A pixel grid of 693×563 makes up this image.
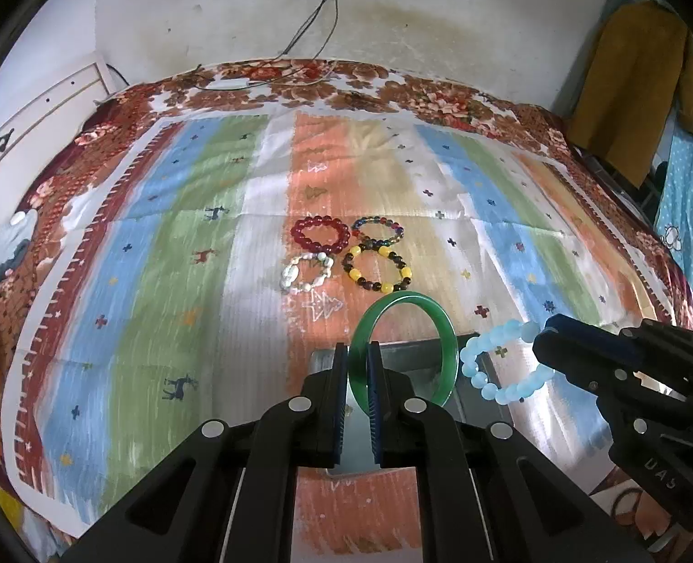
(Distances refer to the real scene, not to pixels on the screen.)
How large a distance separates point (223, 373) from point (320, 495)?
0.440 feet

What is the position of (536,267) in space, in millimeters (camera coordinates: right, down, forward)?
(310, -24, 382)

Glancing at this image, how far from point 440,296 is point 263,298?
20.1 centimetres

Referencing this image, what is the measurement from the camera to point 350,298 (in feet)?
0.984

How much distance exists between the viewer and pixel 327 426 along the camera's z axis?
7.2 cm

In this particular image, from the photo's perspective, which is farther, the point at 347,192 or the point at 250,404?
the point at 347,192

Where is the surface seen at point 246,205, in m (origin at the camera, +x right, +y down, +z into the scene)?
(-0.142, -0.107, 0.369)

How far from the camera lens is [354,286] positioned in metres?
0.310

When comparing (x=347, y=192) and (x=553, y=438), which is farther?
(x=347, y=192)

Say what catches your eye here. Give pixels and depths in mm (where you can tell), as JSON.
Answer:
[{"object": "red bead bracelet", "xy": [321, 234]}, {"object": "green bangle", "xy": [448, 343]}, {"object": "grey metal tray", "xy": [411, 352], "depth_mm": 215}]

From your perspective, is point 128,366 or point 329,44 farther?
point 329,44

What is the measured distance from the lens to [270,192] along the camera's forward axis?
0.394 meters

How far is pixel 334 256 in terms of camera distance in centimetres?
33.4

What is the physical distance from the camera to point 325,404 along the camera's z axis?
0.265ft

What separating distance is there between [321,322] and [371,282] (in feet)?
0.240

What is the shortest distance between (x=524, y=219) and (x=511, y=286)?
206 millimetres

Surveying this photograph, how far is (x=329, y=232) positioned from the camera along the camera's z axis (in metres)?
0.358

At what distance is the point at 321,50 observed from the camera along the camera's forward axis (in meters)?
0.742
